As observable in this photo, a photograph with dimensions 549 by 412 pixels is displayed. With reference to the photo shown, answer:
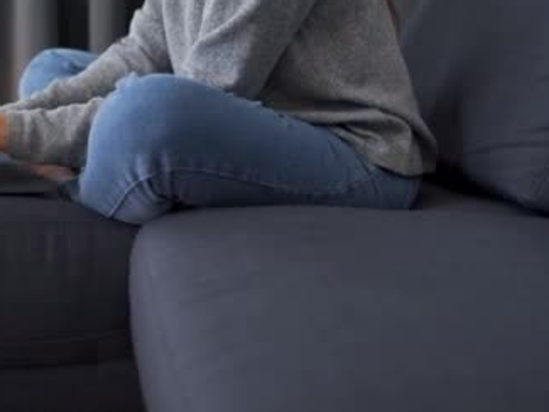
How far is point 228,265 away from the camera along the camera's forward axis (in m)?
0.76

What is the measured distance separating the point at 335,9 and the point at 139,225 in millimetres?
371

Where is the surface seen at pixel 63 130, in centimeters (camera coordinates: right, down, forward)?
(-26, -9, 108)

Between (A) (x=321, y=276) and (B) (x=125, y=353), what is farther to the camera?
(B) (x=125, y=353)

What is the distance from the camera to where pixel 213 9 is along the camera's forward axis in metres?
1.07

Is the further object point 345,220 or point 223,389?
point 345,220

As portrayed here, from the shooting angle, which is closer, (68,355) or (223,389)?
(223,389)

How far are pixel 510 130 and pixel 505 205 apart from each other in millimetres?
94

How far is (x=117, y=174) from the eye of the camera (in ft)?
3.09

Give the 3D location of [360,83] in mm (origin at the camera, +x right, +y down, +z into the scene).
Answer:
(108, -154, 1128)

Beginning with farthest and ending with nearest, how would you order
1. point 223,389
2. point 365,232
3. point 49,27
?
1. point 49,27
2. point 365,232
3. point 223,389

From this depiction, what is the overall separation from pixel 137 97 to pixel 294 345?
1.46 feet

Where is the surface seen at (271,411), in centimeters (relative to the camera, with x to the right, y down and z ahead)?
(0, 12, 51)

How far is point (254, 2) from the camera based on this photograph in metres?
1.02

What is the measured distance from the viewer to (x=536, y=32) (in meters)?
1.15

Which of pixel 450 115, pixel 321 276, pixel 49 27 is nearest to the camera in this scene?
pixel 321 276

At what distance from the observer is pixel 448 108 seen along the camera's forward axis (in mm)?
1294

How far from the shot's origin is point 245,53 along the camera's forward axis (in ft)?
3.39

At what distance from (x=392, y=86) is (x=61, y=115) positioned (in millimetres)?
415

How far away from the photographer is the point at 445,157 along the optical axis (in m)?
1.29

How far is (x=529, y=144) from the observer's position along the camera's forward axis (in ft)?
3.60

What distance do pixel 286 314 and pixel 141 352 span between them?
256 millimetres

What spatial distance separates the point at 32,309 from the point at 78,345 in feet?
0.21
